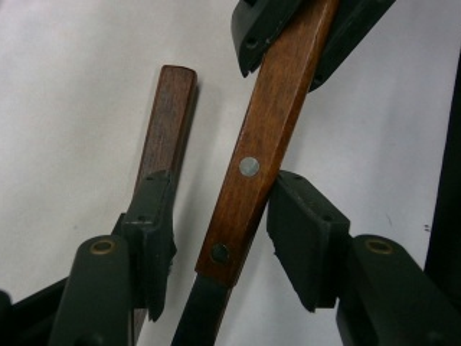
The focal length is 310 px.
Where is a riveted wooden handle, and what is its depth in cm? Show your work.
Location: (255, 136)
Opposite edges: (230, 163), (275, 179)
Apparent span = sqrt((275 - 230)^2 + (179 - 163)^2) = 48 px
True span ≈ 1.3 cm
Distance from the camera = focal length * true span / apparent span = 310 * 1.3 / 48 = 8.4 cm
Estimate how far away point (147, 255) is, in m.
0.072
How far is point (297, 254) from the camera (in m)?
0.079
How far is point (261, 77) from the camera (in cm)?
8.3
